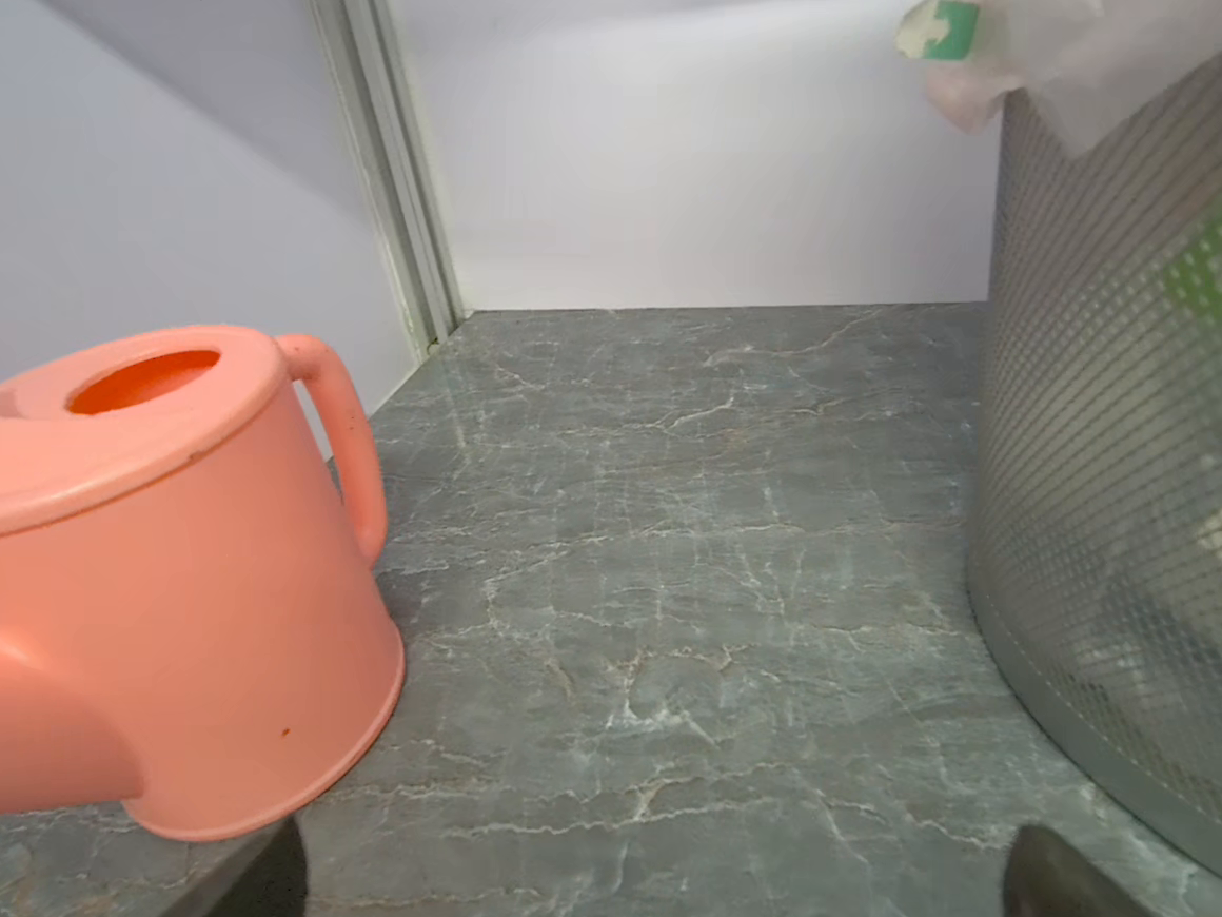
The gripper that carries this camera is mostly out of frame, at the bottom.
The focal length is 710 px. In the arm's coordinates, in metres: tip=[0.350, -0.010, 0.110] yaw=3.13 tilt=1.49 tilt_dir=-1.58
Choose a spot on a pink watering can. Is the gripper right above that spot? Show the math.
Pink watering can: pixel (114, 504)
Going straight down, the gripper lands: below the picture
Error right in the picture: about -0.117 m
Error up in the picture: about 0.084 m
Picture right, in the arm's axes = (cos(yaw), sin(yaw)) = (cos(3.13), sin(3.13)) = (-1.000, 0.012)
Picture up, in the arm's axes = (-sin(yaw), cos(yaw)) = (-0.012, -1.000)
Move = error right * picture right + error up * picture up = -0.117 * (-1.000, 0.012) + 0.084 * (-0.012, -1.000) = (0.116, -0.085) m
New position = tip + move = (0.350, -0.010) + (0.116, -0.085) = (0.466, -0.095) m
Length of the move = sqrt(0.116^2 + (-0.085)^2) = 0.144 m
Lined up (within 0.02 m)? 0.144 >= 0.02, so no
